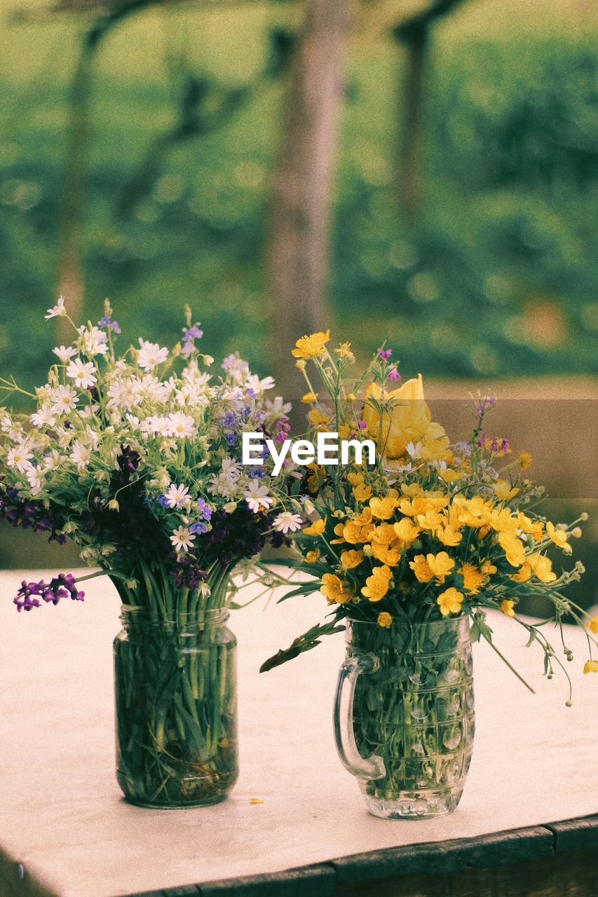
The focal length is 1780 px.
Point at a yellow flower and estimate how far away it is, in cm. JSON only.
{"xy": [402, 419], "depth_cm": 137.0}
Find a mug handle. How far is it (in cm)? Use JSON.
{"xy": [347, 718], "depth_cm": 131.9}
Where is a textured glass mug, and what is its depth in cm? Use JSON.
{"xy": [406, 715], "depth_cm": 131.7}
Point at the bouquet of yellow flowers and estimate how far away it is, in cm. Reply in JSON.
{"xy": [416, 573], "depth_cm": 128.8}
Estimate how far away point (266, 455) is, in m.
1.364
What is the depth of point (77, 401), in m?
1.372
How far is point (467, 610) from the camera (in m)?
1.334
